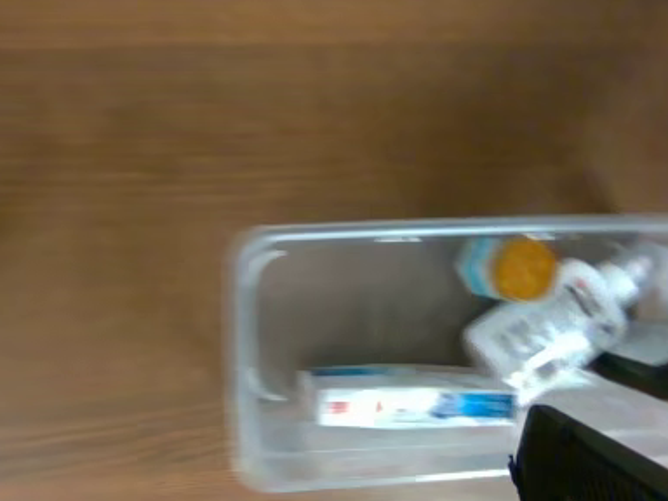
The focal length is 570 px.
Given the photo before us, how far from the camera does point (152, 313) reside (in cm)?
35.8

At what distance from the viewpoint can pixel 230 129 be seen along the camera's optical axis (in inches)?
14.44

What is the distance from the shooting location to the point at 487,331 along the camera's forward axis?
386 millimetres

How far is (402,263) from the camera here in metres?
0.397

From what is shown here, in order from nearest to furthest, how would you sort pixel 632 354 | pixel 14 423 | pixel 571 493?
pixel 571 493, pixel 14 423, pixel 632 354

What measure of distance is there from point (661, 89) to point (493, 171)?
14.5 centimetres

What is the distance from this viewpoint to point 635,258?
410 mm

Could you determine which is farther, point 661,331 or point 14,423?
point 661,331

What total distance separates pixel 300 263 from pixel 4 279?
191 mm

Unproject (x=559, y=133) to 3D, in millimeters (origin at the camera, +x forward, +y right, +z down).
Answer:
(425, 157, -84)

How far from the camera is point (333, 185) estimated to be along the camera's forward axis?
0.385m

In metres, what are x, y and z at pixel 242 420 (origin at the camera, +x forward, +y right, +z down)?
(0.374, -0.062, 0.113)

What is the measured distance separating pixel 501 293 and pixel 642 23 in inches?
9.38

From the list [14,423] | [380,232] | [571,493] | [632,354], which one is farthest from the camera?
[632,354]

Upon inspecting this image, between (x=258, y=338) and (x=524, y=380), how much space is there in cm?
17.3

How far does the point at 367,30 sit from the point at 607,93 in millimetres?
182

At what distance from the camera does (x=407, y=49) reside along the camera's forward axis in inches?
15.56

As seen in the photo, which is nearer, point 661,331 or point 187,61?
point 187,61

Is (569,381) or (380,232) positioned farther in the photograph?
(569,381)

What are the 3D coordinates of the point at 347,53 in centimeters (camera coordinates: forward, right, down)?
(38.5, 0.8, -13.4)

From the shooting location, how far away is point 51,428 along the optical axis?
0.343m

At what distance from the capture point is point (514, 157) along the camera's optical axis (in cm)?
41.7

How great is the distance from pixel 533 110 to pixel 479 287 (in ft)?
0.445
